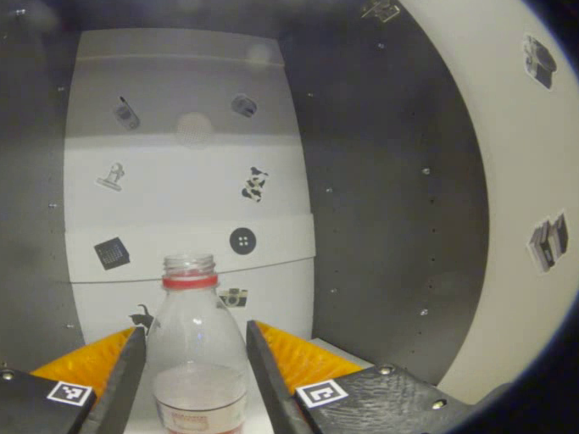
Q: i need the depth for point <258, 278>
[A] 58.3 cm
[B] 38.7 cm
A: B
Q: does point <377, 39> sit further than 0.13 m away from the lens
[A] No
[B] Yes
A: B
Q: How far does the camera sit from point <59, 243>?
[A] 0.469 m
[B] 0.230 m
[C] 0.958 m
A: B
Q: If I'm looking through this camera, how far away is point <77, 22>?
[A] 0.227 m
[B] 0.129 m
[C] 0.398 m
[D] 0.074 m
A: A
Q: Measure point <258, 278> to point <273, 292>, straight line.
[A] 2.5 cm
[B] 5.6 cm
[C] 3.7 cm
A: C
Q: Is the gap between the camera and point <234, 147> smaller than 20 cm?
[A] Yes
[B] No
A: B
